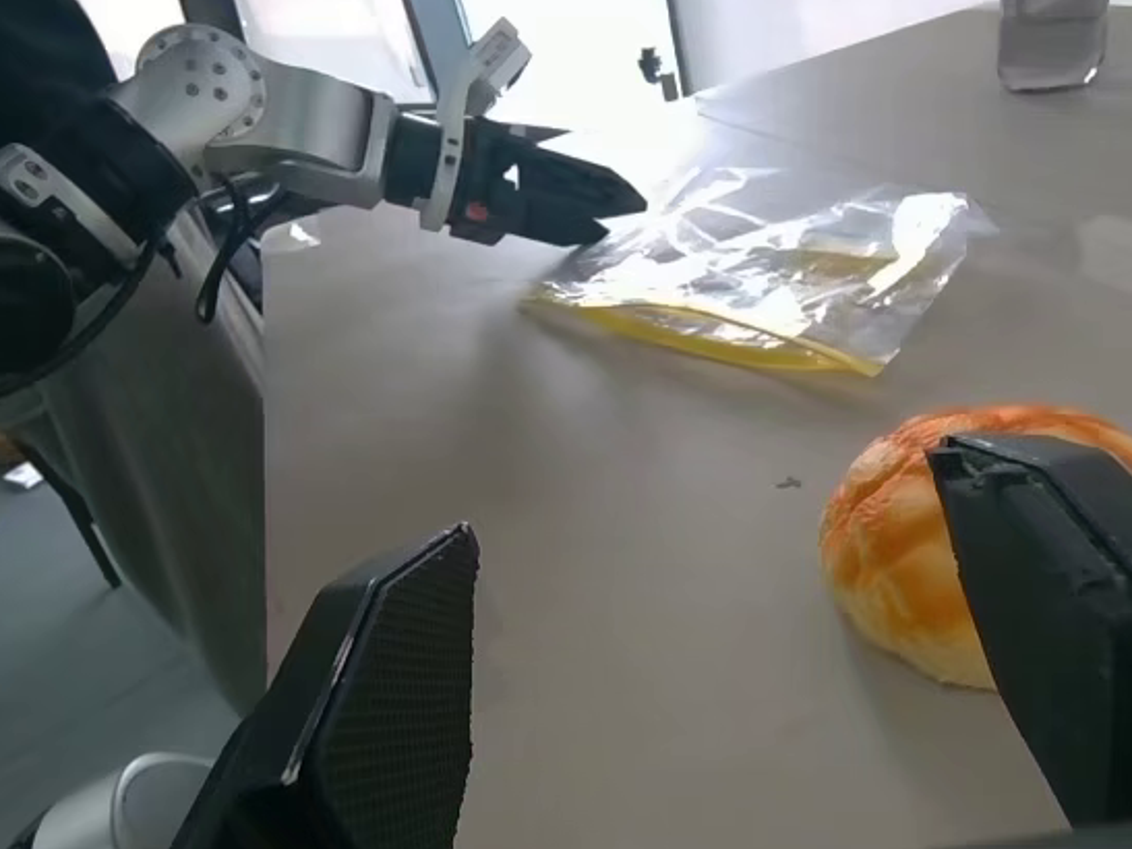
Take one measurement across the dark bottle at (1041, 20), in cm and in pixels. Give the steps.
Physical size ≈ 6.5 cm
Edge pixels: (1000, 18), (1106, 24)
Size in the image = √((1106 - 1000)² + (24 - 18)²) = 106 px
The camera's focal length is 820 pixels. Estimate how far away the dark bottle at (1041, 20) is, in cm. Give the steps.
Distance from the camera = focal length × physical size / size in the image = 820 × 6.5 / 106 = 50.3 cm
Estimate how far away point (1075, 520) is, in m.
0.072
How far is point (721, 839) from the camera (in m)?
0.184
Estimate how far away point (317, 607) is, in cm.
7.6
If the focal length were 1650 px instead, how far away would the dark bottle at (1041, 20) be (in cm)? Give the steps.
Distance from the camera = focal length × physical size / size in the image = 1650 × 6.5 / 106 = 101.2 cm
